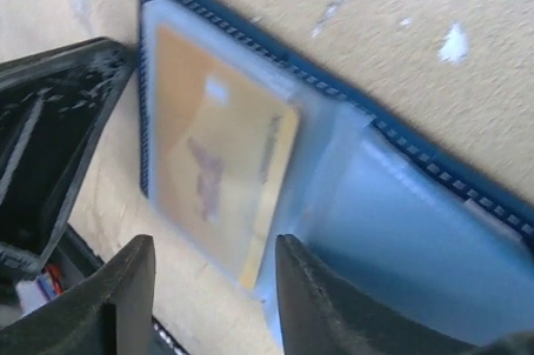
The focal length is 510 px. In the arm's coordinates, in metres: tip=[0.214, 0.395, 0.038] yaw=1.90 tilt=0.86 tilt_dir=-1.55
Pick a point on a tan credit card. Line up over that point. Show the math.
Tan credit card: pixel (226, 122)
Going straight down, the gripper lands at: (256, 216)
Error right in the image ~ -0.011 m
Error up in the image ~ 0.029 m
Image right, in the arm's axes = (cos(yaw), sin(yaw)) = (cos(1.90), sin(1.90)) = (-0.323, 0.946)
Image up, in the arm's axes = (-sin(yaw), cos(yaw)) = (-0.946, -0.323)
Move = error right * image right + error up * image up = -0.011 * (-0.323, 0.946) + 0.029 * (-0.946, -0.323) = (-0.024, -0.020) m
Goal = tip + move = (0.214, 0.395) + (-0.024, -0.020) = (0.190, 0.375) m
Length of the move = sqrt((-0.024)**2 + (-0.020)**2) = 0.031 m
Lined up before moving (within 0.02 m)? 0.031 >= 0.02, so no
